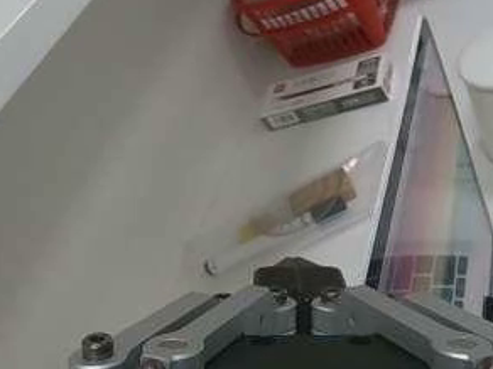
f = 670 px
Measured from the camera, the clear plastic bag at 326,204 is 59.3cm away.
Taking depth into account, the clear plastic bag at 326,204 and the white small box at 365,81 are 16.1cm apart.
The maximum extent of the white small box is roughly 15.0cm.
